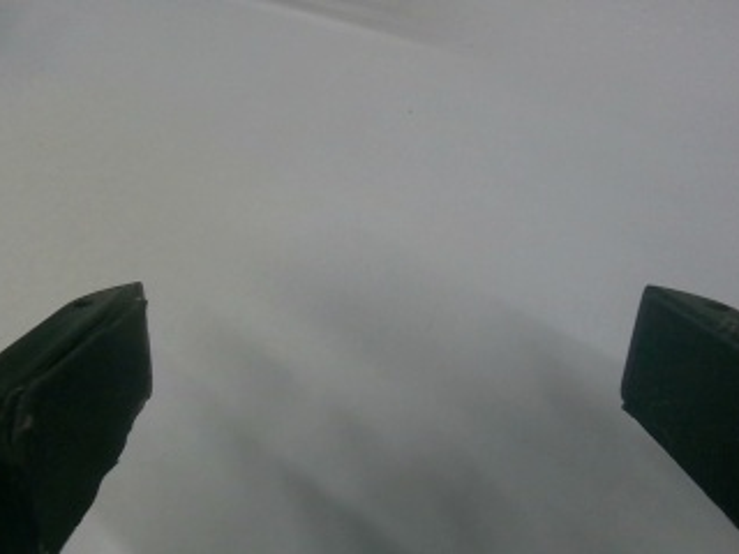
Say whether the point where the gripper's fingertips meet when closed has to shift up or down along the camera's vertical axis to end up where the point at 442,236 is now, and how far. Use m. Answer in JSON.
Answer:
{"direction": "up", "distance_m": 0.020}

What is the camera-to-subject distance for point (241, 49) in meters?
0.251

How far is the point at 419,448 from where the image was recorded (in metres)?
0.133

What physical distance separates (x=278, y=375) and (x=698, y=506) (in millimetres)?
110

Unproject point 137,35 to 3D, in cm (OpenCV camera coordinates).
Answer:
(-12.7, -13.2, 26.5)

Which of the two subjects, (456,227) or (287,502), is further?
(456,227)

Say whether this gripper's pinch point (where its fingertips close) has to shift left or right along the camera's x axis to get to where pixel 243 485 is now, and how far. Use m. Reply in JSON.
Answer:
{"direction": "left", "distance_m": 0.033}

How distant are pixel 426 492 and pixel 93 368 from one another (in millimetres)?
90

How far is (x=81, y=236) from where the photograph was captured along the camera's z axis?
18.0 cm

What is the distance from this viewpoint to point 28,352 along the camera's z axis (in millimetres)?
60

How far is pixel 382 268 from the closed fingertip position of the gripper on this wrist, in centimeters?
5.6

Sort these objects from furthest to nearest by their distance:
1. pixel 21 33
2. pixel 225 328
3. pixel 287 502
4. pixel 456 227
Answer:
pixel 21 33
pixel 456 227
pixel 225 328
pixel 287 502

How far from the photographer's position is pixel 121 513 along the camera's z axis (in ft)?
0.407

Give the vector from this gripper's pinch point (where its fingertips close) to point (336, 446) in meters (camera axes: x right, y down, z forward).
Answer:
(-0.010, 0.039, 0.021)

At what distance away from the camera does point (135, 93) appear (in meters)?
0.233

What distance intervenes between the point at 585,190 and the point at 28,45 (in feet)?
0.970

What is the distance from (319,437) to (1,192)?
171 millimetres

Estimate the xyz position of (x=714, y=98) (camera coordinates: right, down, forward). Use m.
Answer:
(0.140, -0.073, 0.214)

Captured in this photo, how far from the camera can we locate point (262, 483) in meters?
0.128

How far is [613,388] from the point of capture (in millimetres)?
141

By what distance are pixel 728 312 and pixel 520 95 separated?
16.3 cm

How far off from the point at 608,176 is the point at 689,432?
0.130 metres

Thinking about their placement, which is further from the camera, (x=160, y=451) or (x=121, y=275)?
(x=121, y=275)

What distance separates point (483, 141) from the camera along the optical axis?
0.666 feet

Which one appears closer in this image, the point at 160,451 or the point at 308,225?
the point at 160,451

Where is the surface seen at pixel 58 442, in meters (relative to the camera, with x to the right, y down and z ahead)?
(-0.038, 0.020, 0.058)

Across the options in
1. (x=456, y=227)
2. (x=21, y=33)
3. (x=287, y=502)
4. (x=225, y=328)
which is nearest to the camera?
(x=287, y=502)
